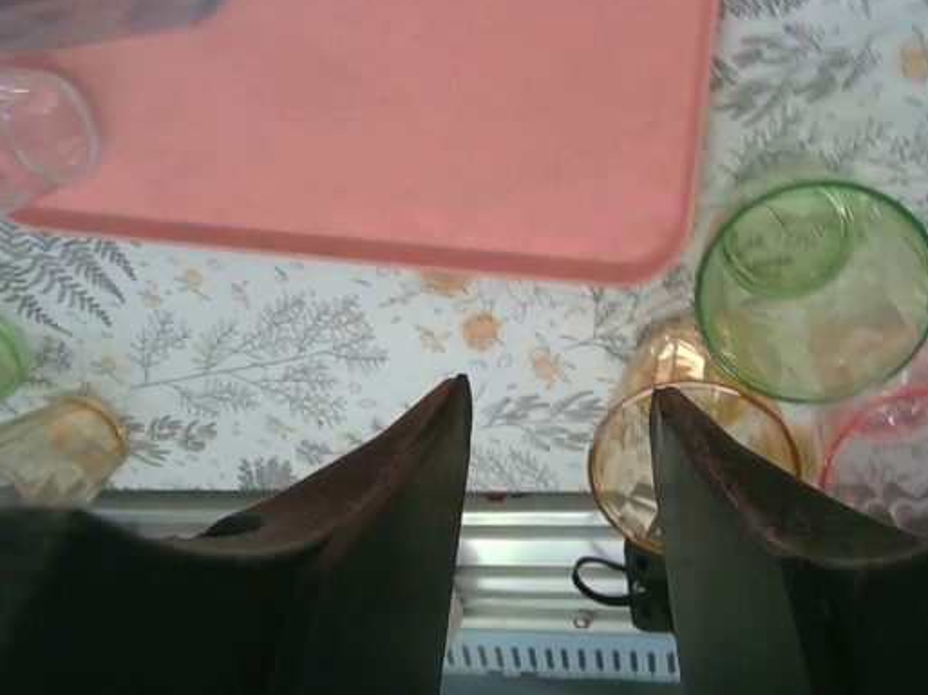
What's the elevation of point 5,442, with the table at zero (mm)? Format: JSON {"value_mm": 65}
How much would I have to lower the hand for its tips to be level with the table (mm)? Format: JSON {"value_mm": 202}
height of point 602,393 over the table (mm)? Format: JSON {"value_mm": 0}
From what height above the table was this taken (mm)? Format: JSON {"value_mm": 332}
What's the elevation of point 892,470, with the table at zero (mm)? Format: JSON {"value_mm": 89}
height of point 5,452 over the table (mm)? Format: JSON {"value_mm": 70}
